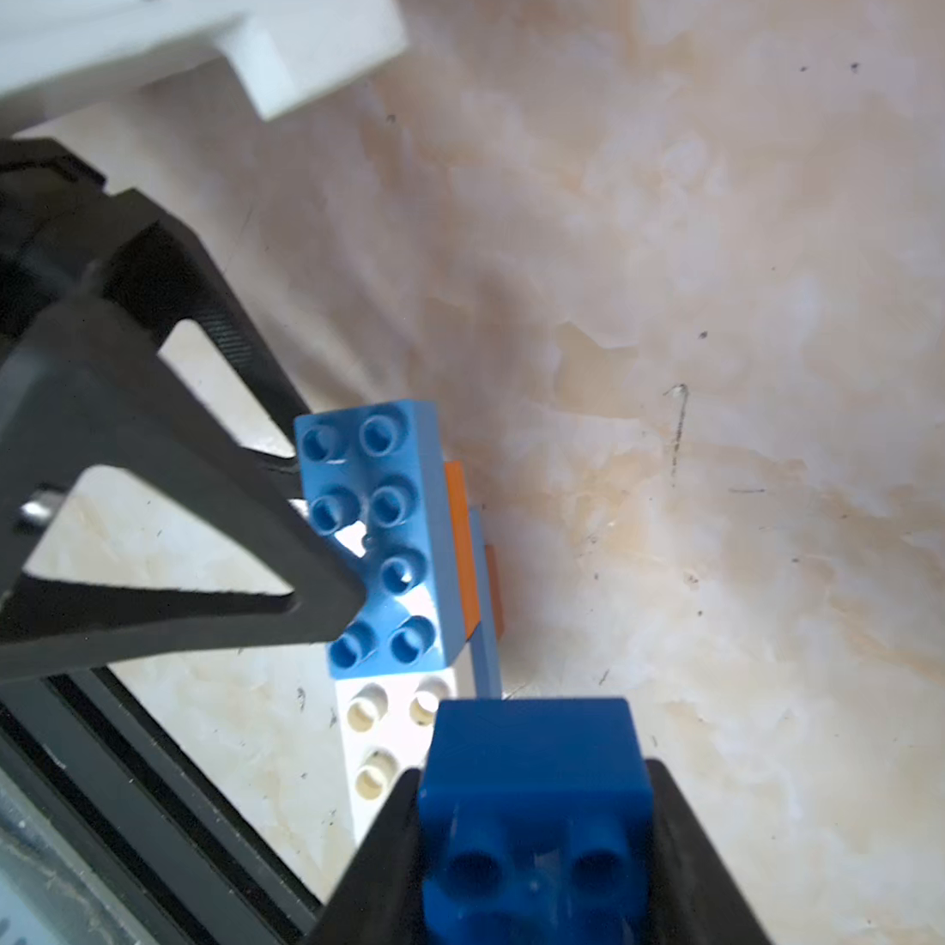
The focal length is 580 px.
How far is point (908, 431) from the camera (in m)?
0.207
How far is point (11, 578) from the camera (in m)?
0.096
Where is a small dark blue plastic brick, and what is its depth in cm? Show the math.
Position in the image: (536, 792)
Edge pixels: (424, 850), (648, 848)
Size in pixels = √((648 - 424)² + (850 - 848)²) = 224 px
Actual size ≈ 3.1 cm
Distance = focal length · actual size / size in pixels = 580 · 3.1 / 224 = 8.0 cm
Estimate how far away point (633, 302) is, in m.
0.214
